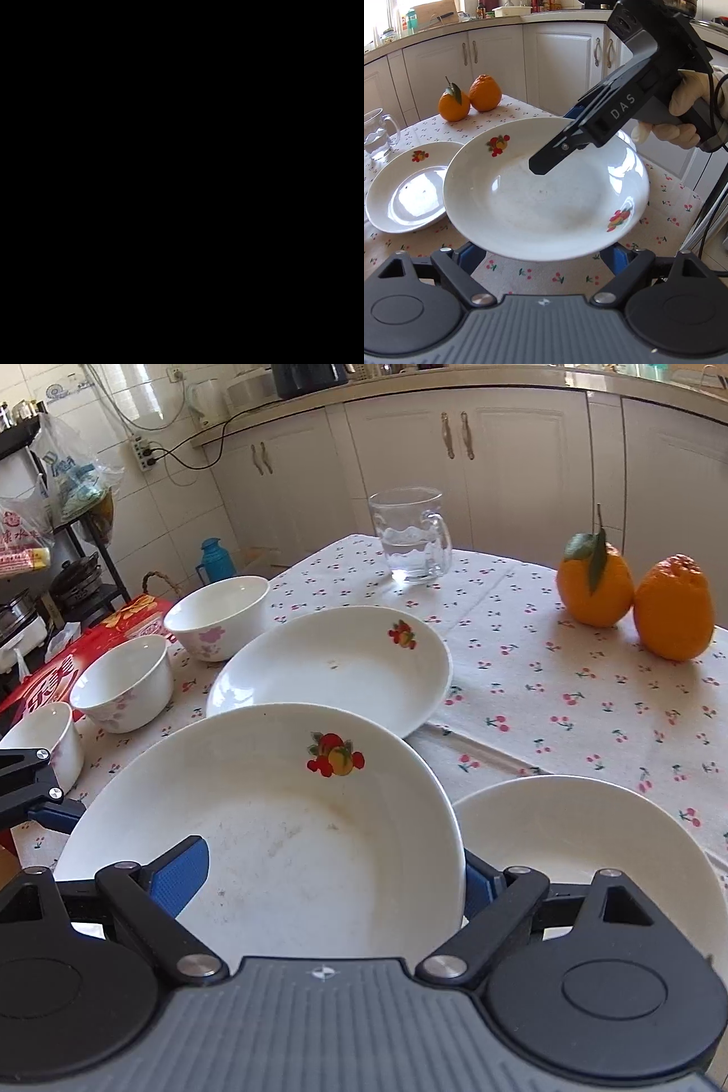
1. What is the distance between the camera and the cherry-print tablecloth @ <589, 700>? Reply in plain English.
Maybe 11.1 inches.
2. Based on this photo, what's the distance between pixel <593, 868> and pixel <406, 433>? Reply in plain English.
Somewhere around 49.1 inches.
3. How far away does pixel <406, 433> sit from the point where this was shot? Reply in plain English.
About 39.5 inches from the camera.
